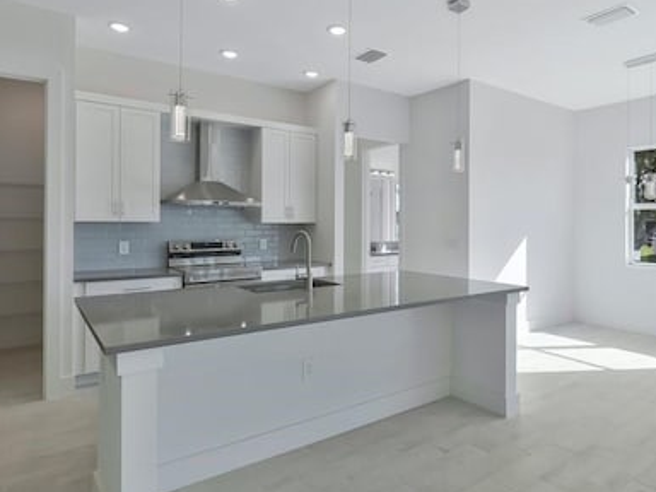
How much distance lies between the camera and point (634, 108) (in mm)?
5330

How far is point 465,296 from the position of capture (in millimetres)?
2720

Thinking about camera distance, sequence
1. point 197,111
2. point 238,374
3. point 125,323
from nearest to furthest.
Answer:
point 125,323
point 238,374
point 197,111

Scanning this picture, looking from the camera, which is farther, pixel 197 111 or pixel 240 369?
pixel 197 111

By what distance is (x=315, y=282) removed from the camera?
3.28 m

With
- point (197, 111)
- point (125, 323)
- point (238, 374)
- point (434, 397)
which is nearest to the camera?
point (125, 323)

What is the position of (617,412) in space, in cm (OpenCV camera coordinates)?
(205, 117, 320)

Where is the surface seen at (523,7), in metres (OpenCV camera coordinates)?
(1.41, -1.72, 3.18)

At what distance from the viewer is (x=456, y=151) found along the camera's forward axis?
3412 millimetres

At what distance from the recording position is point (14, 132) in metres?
5.24

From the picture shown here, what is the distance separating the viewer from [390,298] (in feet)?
8.54

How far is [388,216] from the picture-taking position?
26.8 ft

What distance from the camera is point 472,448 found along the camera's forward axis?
9.10ft

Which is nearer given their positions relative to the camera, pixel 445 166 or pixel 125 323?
pixel 125 323

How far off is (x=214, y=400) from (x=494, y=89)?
14.3 ft

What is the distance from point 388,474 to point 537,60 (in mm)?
3787

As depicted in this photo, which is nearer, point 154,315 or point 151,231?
point 154,315

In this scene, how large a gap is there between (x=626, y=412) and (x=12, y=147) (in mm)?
6115

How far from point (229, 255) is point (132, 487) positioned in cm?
326

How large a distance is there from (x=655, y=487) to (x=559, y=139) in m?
4.64

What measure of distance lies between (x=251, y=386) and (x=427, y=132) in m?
3.79

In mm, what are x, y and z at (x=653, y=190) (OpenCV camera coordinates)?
(2943, -499, 3943)

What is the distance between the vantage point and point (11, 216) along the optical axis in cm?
531
